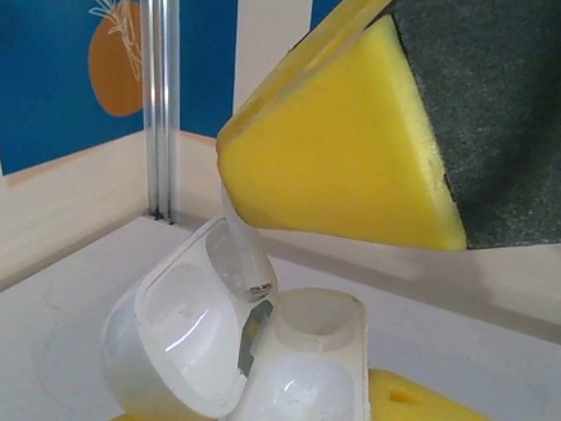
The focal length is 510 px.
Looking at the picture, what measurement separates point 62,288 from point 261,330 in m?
0.599

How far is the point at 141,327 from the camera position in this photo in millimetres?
59

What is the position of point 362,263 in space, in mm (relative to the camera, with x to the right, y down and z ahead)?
(123, 80, 753)

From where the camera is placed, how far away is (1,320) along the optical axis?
555mm

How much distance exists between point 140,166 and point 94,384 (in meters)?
0.418

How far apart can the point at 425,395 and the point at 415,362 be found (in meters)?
0.502

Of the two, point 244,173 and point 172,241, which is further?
point 172,241

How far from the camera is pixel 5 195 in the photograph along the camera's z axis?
0.606 metres

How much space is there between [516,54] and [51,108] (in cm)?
66.3

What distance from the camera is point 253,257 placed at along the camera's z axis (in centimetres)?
9.9

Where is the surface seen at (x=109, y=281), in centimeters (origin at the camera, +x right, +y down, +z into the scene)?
(-21.6, 9.0, 64.0)

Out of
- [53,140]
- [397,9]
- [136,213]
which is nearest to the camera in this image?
[397,9]

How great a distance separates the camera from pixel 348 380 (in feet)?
0.240

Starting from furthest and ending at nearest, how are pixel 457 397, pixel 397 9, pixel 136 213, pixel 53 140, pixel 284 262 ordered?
pixel 136 213 > pixel 284 262 > pixel 53 140 > pixel 457 397 > pixel 397 9

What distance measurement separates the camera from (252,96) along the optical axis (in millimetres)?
110

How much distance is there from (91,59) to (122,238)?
252 mm

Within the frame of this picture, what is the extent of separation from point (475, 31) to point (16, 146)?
63.9 cm

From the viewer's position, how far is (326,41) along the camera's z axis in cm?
9.6

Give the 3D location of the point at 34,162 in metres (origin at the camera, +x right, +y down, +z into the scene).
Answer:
(-0.308, -0.060, 0.633)

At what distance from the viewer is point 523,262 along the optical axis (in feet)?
2.115

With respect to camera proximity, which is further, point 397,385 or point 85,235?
point 85,235

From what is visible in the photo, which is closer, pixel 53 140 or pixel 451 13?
pixel 451 13

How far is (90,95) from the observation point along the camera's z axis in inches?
27.09
